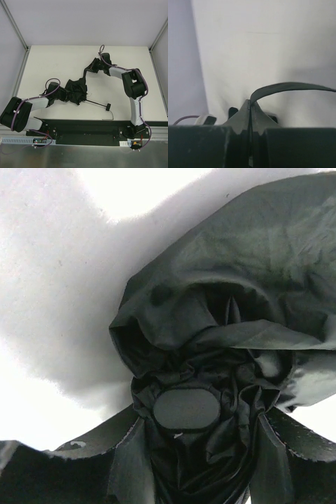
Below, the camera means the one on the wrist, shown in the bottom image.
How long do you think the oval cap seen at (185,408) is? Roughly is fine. About 1in.
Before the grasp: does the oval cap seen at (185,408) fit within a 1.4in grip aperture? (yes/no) Yes.
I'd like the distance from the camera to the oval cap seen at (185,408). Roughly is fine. The oval cap seen at (185,408) sits about 4in away.
